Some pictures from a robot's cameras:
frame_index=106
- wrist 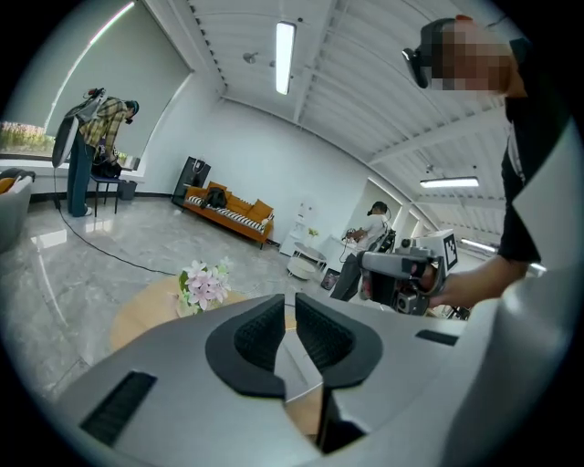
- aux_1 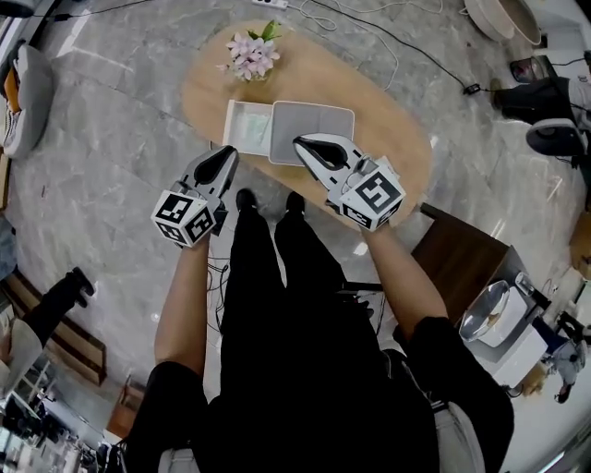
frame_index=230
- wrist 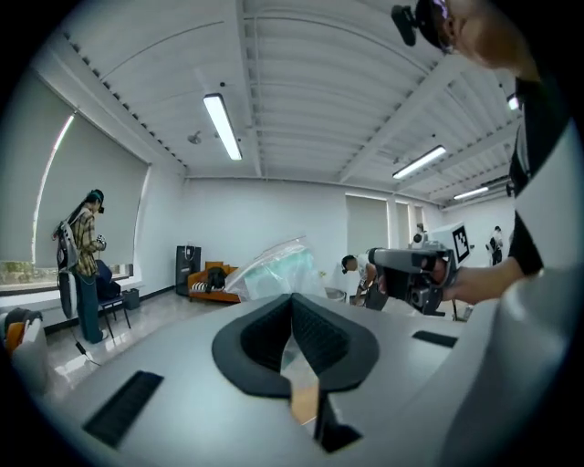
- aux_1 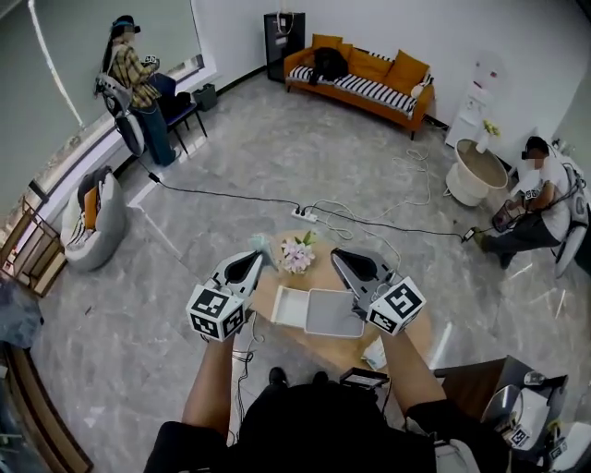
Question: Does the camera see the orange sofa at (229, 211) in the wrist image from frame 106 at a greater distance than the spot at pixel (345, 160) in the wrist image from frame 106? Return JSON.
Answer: {"answer": false}

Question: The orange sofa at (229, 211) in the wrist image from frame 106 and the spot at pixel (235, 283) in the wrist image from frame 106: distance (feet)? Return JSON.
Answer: {"answer_ft": 4.8}

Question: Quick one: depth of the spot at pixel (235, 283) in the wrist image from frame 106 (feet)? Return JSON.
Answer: {"answer_ft": 4.3}

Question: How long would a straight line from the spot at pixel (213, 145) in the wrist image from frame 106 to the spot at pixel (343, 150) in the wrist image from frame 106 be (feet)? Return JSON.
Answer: {"answer_ft": 9.5}

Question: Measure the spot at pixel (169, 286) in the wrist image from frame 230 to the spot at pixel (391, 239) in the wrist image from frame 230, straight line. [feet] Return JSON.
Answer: {"answer_ft": 19.1}

